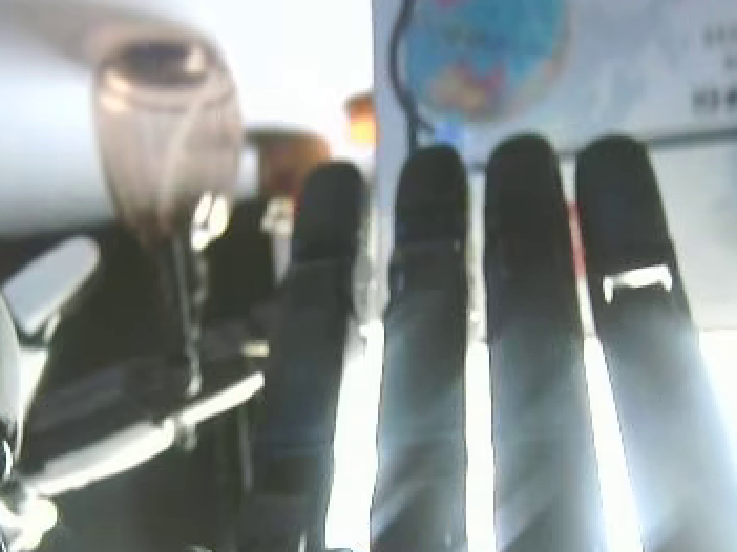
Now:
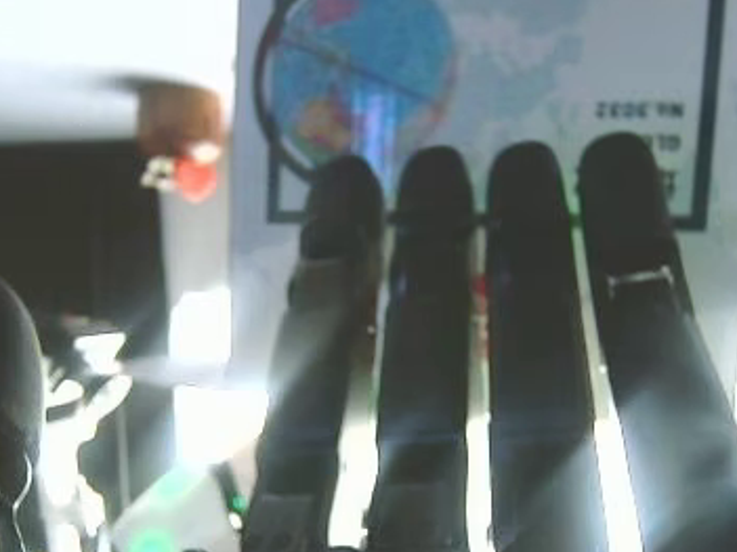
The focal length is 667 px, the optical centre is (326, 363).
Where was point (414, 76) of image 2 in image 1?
[532, 36]
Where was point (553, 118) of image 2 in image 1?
[666, 51]
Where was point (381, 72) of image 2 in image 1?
[501, 38]
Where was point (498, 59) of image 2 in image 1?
[607, 12]
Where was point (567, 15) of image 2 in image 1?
out of view
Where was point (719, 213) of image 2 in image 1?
out of view
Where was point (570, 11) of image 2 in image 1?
out of view
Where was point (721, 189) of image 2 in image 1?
out of view
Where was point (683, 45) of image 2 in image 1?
out of view
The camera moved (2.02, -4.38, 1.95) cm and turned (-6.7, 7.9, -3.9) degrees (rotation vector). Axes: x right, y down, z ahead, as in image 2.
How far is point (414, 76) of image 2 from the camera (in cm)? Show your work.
In image 1: (532, 36)
Lens distortion: small
Without the rotation = (532, 36) rotated by (6.7, -7.9, 3.9) degrees = (470, -40)
Shift in y = -40 − 76 = -116 px
Pixels from centre = -40 − 363 = -403 px
Depth = (focal length × move down − pixels from centre × move ahead) ÷ shift = (667 × (-4.38) − (-403) × 1.95) ÷ (-116) = (-2921.46 − (-785.85)) ÷ (-116) = -2135.61 ÷ (-116) = 18.4 cm
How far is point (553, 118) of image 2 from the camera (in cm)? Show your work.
In image 1: (666, 51)
Lens distortion: too large to triangulate
Depth ≈ 17.4 cm
